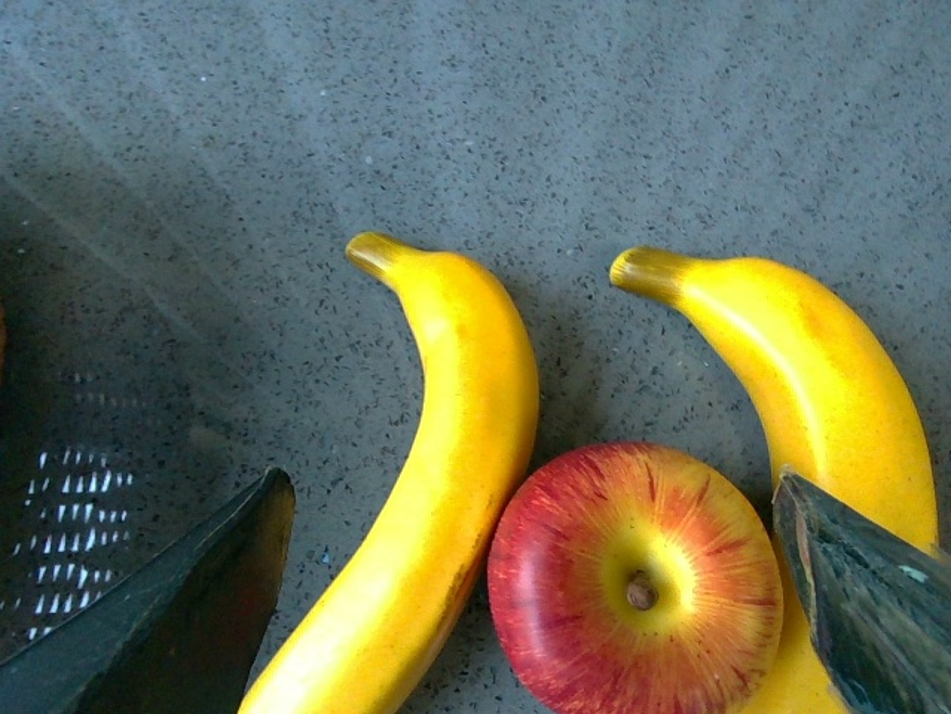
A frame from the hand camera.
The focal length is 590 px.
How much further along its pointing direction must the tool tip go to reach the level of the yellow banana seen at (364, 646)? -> About 2.0 centimeters, forward only.
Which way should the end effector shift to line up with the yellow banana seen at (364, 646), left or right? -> Left!
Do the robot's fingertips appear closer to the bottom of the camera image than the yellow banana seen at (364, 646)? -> No.
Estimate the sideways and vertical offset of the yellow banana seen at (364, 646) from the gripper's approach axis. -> It's 3.8 centimeters left and 7.2 centimeters down.
